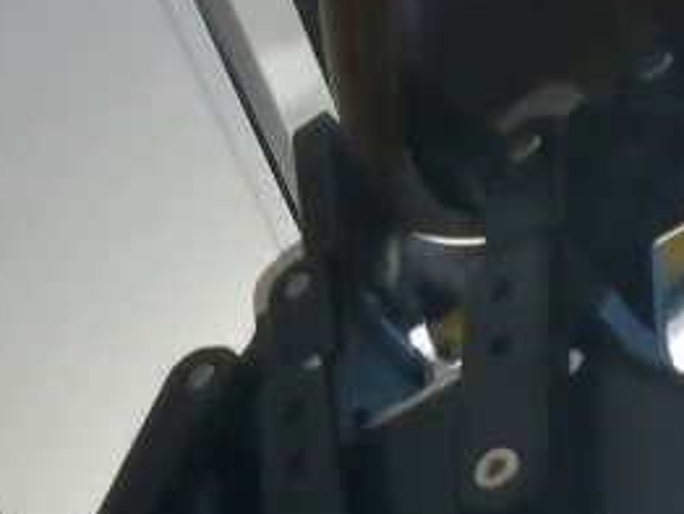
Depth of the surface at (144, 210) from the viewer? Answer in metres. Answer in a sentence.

In this image, the depth of the surface at (144, 210) is roughly 1.648 m.

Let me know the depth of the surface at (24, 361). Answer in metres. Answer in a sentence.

The estimated depth of the surface at (24, 361) from the camera is 1.634 m.

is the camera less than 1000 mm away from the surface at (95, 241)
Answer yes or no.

no

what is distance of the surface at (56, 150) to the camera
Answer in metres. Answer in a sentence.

The surface at (56, 150) appears at a camera distance of 1.553 m.

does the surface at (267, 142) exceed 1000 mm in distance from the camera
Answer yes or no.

yes

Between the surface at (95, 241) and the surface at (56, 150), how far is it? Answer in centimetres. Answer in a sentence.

The surface at (56, 150) and the surface at (95, 241) are 11.9 cm apart.

